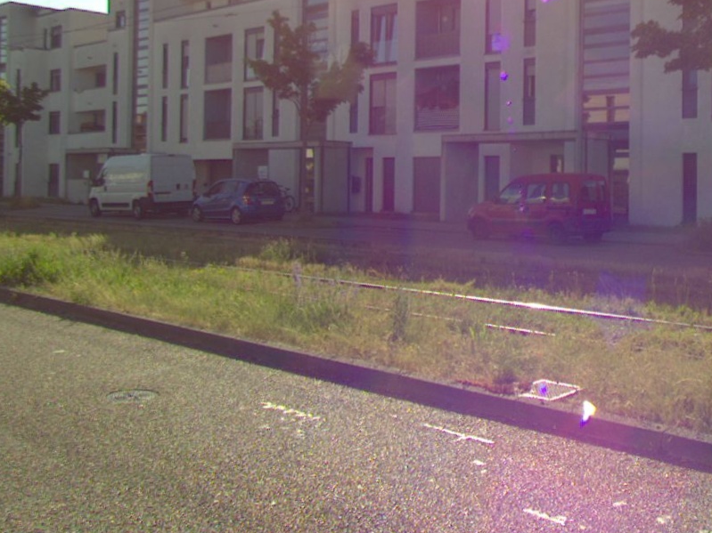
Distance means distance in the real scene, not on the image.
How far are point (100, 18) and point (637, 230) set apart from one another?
158ft

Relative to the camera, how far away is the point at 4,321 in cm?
968

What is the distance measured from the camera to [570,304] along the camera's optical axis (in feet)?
34.6

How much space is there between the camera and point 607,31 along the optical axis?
28.4 meters

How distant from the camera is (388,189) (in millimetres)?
36907

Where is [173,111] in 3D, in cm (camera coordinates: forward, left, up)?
(4917, 957, 813)

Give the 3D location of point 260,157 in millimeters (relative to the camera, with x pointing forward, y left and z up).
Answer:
(40150, 4099, 4733)

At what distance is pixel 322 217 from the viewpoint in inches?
1383

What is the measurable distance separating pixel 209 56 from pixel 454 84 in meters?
16.5

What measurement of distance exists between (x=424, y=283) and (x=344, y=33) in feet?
90.2

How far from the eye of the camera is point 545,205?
21.3 m

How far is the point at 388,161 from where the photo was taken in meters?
36.8

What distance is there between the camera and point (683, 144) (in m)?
26.4

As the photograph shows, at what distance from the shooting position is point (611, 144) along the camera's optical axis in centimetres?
2649

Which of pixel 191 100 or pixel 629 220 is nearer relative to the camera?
pixel 629 220

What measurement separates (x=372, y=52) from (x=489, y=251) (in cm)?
1945

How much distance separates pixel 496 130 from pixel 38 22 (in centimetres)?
4362

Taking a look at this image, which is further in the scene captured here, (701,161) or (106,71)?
(106,71)

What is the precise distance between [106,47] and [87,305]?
51534 mm

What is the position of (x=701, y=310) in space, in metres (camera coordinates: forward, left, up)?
(9.90, -3.98, -0.53)

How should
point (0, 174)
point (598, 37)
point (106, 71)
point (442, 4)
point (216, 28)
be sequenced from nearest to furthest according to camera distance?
point (598, 37) < point (442, 4) < point (216, 28) < point (106, 71) < point (0, 174)

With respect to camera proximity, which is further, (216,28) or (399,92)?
(216,28)

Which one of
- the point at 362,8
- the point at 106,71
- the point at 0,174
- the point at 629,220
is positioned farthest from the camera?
the point at 0,174
